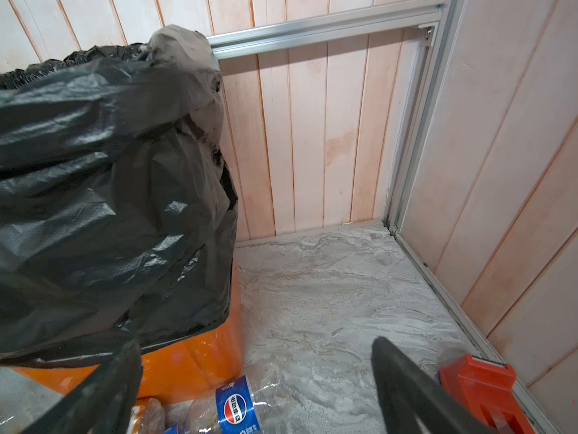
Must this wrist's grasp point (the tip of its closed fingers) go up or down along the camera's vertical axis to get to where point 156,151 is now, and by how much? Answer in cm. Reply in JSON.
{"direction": "up", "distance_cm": 8.3}

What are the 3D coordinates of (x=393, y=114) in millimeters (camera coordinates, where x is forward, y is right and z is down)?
(504, 199, -189)

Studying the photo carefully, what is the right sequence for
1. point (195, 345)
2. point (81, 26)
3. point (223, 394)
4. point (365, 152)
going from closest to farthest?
point (195, 345) < point (223, 394) < point (81, 26) < point (365, 152)

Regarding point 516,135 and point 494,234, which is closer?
point 516,135

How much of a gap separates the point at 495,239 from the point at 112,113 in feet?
1.65

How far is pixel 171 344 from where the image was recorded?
22.2 cm

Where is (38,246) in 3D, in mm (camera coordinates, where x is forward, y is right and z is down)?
(117, -141, 15)

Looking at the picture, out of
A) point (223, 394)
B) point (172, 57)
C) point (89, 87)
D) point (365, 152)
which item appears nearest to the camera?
point (89, 87)

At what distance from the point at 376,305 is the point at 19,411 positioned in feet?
1.90

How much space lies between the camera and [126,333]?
0.19 meters

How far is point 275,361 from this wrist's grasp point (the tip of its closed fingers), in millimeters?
320

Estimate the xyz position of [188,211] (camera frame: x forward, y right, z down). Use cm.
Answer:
(14.7, -6.5, -0.4)

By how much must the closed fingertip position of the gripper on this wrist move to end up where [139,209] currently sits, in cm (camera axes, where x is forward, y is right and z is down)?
(3.2, -6.9, -5.3)

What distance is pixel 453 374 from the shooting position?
33.2 centimetres

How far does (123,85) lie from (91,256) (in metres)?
0.10

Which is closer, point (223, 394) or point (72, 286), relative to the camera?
point (72, 286)

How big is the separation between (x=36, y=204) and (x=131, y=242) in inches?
1.93

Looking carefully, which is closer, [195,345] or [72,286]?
[72,286]

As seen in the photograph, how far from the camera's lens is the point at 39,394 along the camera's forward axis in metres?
0.33

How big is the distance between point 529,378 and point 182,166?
1.740ft

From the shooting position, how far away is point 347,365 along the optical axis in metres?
0.37

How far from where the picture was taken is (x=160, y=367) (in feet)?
0.84

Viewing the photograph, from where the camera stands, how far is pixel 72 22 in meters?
0.32

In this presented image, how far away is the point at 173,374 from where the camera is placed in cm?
27.3

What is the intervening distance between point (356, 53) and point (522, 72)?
0.22m

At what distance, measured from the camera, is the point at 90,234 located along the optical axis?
12.1 cm

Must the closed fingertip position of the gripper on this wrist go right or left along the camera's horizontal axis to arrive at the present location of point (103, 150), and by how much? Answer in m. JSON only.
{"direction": "left", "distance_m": 0.069}
